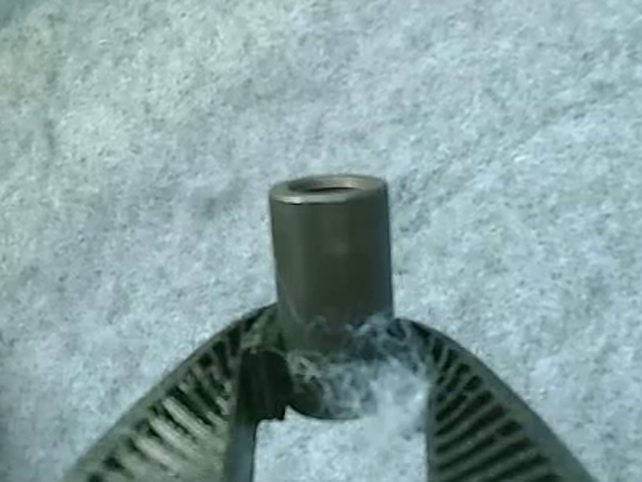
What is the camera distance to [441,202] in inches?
6.90

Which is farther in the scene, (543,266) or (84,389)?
(84,389)

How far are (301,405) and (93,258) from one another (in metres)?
0.12

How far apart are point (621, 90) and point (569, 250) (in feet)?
0.13

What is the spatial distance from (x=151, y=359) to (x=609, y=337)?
0.12 m

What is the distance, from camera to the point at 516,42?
176mm

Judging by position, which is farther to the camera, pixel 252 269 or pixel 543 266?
pixel 252 269

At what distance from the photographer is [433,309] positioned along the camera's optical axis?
0.17m

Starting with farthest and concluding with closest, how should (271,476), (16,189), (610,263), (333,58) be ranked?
(16,189)
(333,58)
(271,476)
(610,263)

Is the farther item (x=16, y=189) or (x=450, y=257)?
(x=16, y=189)

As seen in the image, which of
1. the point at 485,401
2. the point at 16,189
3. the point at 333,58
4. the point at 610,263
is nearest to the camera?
the point at 485,401

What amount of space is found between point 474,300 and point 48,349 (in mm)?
122

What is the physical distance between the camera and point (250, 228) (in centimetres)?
19.5

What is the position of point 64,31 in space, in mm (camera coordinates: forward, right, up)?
(243, -84, 69)

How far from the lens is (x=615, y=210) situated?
158mm

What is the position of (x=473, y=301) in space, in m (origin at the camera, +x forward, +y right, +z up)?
(0.167, 0.035, -0.014)

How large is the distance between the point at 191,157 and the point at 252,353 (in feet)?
0.36

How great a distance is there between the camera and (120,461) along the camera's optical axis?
0.09 m

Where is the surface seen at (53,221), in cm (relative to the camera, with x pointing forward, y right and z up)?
(22.4, -7.9, 0.6)

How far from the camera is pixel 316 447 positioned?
174mm

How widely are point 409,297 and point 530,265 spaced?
3.0 centimetres

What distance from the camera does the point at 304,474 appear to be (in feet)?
0.57

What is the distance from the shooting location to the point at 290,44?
205 millimetres
